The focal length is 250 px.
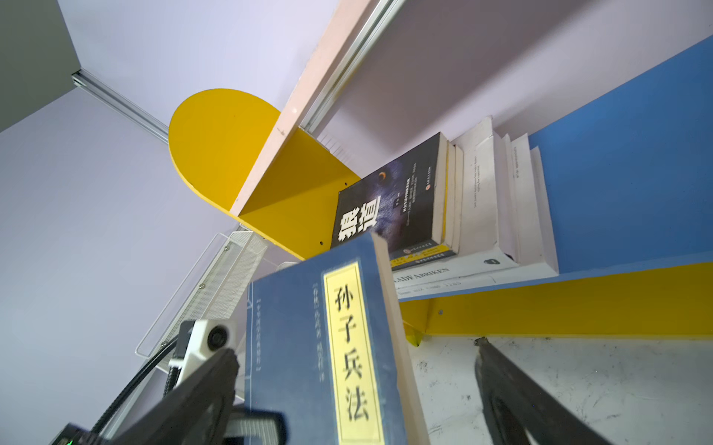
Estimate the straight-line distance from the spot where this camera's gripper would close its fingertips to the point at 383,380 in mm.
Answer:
59

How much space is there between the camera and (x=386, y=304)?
154 millimetres

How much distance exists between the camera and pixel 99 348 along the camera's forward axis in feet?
1.802

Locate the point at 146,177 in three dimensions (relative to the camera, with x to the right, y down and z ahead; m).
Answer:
(-0.572, -0.105, 0.696)

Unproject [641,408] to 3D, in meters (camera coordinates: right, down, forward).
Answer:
(0.281, 0.173, 0.243)

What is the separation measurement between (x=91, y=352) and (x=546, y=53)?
997mm

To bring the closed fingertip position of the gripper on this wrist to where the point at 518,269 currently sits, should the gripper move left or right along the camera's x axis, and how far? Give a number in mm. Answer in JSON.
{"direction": "right", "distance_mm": 156}

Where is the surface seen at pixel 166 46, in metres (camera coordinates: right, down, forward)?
(-0.407, -0.349, 0.548)

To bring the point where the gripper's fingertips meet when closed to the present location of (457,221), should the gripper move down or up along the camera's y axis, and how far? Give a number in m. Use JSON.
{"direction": "up", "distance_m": 0.046}

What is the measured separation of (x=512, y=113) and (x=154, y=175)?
885mm

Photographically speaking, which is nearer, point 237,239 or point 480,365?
point 480,365

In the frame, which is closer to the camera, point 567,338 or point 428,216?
point 428,216

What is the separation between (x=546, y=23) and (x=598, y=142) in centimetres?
19.0

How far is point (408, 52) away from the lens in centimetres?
41.2

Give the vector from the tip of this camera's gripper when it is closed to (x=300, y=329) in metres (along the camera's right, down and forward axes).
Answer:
(-0.039, 0.026, 0.090)

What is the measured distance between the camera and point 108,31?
0.561m

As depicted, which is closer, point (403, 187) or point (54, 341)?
point (403, 187)

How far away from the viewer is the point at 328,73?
0.158 meters

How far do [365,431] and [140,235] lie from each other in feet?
2.491

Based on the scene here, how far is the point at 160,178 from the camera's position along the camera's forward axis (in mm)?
714

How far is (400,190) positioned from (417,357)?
32.9 cm

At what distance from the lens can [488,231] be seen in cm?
23.8

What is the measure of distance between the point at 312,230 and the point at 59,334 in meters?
0.601

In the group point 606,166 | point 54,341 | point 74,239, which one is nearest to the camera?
point 606,166

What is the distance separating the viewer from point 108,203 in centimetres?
63.4

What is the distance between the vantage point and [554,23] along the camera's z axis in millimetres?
337

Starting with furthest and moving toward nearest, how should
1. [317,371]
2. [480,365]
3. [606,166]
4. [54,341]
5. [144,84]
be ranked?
[144,84] → [54,341] → [606,166] → [317,371] → [480,365]
